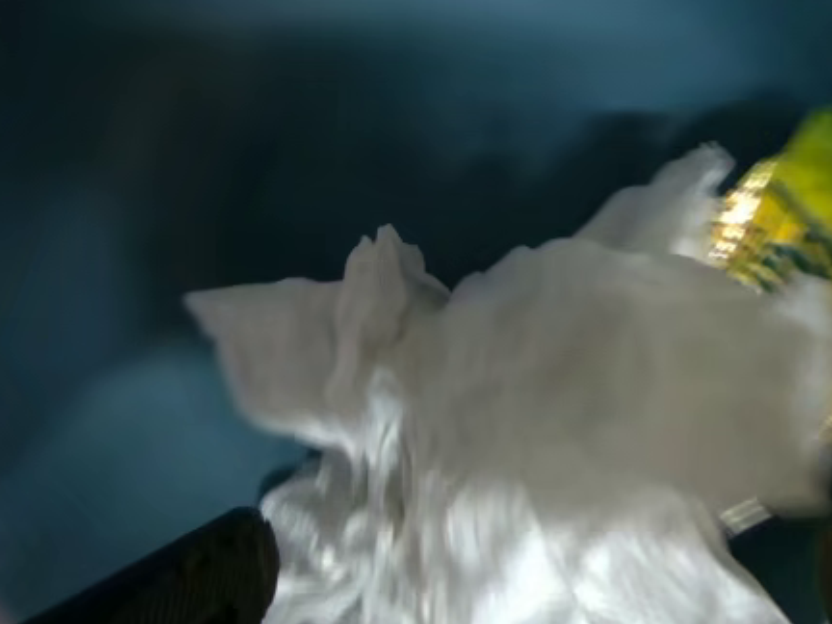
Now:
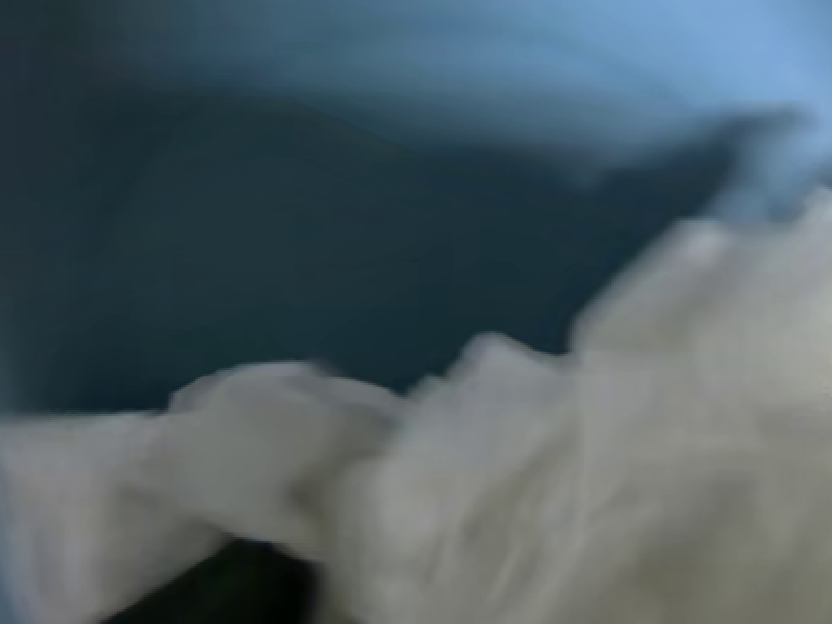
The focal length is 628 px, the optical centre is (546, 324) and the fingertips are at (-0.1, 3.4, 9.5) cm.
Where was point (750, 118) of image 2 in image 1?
[637, 105]
